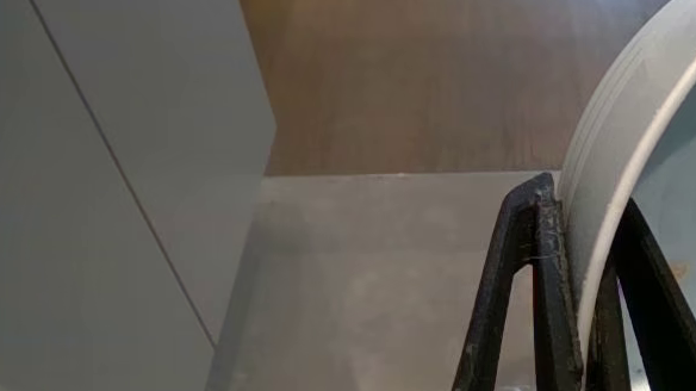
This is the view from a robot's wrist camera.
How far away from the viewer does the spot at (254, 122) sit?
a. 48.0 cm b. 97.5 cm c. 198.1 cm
b.
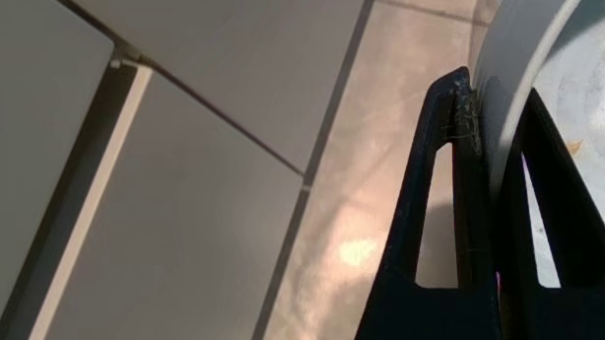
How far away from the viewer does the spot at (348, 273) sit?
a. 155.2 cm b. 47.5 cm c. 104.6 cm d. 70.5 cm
d.
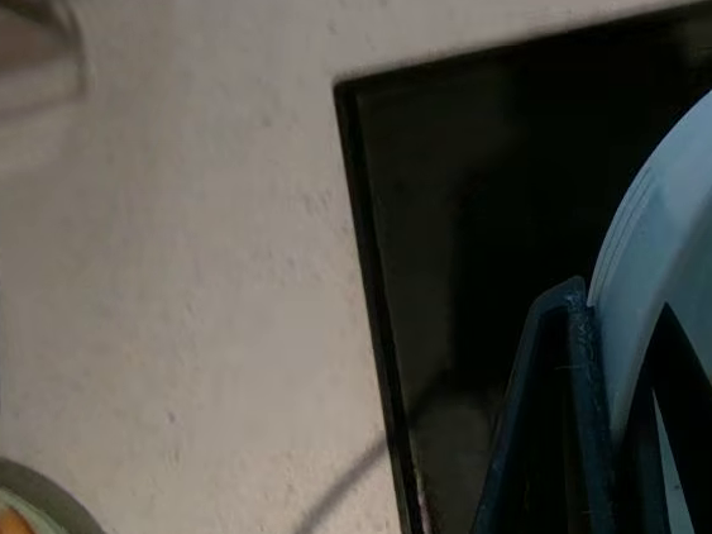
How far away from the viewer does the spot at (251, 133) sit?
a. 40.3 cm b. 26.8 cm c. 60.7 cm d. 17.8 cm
a.
